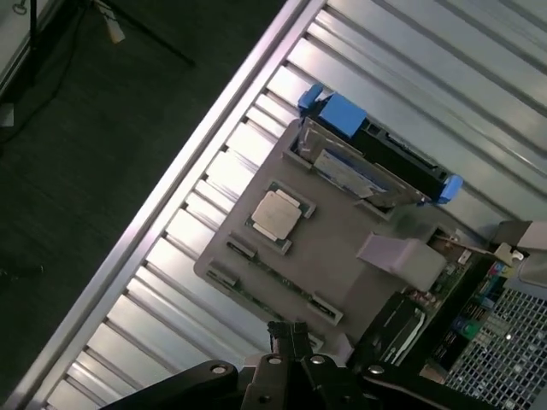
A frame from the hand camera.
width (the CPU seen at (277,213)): 1.7 in
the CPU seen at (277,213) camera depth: 14.1 in
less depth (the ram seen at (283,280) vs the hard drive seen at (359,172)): The hard drive
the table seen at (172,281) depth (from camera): 15.1 in
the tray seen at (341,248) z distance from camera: 14.5 in
